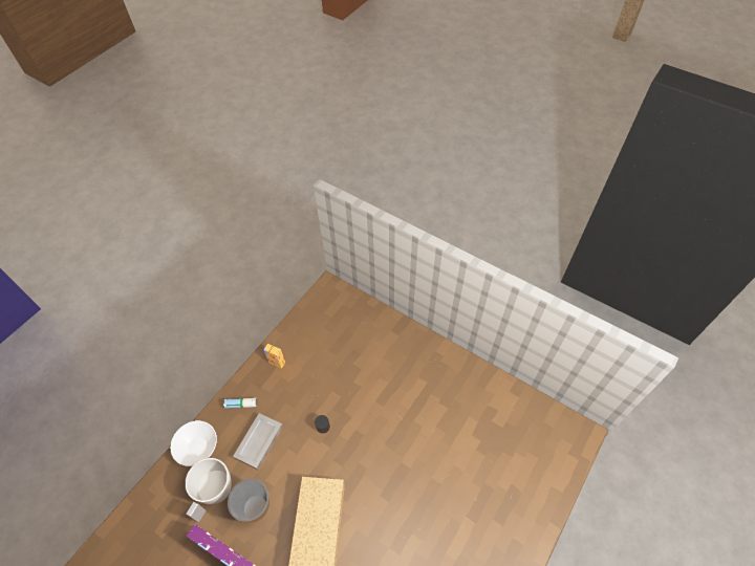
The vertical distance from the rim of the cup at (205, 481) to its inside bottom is 5.1cm.
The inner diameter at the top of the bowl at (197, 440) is 8.7cm.
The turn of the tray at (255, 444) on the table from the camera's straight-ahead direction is 26°.
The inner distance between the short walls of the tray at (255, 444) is 7.9cm.
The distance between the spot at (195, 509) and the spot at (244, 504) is 9.1cm.
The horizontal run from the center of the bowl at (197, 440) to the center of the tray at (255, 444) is 12.3cm.
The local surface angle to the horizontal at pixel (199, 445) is 1°.
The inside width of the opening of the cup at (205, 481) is 7.4cm.
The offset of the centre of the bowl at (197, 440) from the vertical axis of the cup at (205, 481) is 9.2cm.
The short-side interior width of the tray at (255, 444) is 3.7cm.
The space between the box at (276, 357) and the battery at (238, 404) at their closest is 8.3cm.
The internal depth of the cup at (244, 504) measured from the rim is 6.6cm.
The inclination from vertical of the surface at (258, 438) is 89°.
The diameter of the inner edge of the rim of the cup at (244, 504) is 6.7cm.
